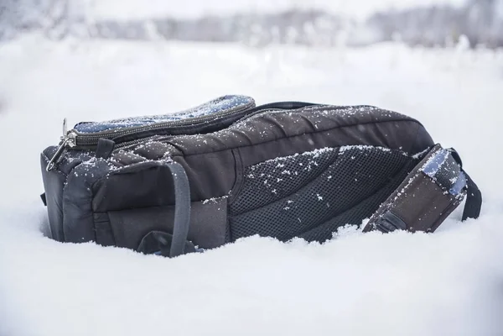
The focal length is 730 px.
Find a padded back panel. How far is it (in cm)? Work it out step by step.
Position in the image: (315, 191)
Edges: (230, 217), (416, 161)
Apparent span = sqrt((416 - 230)^2 + (217 - 161)^2) = 194 px
Actual span: about 23.8 cm
Depth = focal length * actual span / apparent span = 730 * 23.8 / 194 = 89.6 cm
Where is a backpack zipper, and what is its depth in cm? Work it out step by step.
Position in the image: (94, 139)
Edges: (50, 159), (253, 105)
Apparent span = sqrt((253 - 50)^2 + (159 - 105)^2) = 210 px
Actual span: about 24.4 cm
Depth = focal length * actual span / apparent span = 730 * 24.4 / 210 = 84.8 cm
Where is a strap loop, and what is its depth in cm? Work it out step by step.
Position in the image: (179, 208)
Edges: (179, 164), (179, 254)
Apparent span = 254 - 164 = 90 px
Actual span: about 9.5 cm
Depth = focal length * actual span / apparent span = 730 * 9.5 / 90 = 77.1 cm
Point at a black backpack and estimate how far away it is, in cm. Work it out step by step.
Position in the image: (249, 176)
Edges: (44, 183), (460, 170)
Apparent span = sqrt((460 - 44)^2 + (183 - 170)^2) = 416 px
Actual span: about 49.8 cm
Depth = focal length * actual span / apparent span = 730 * 49.8 / 416 = 87.4 cm
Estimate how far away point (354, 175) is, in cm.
91.2
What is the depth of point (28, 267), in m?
0.722
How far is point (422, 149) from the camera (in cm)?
95.2
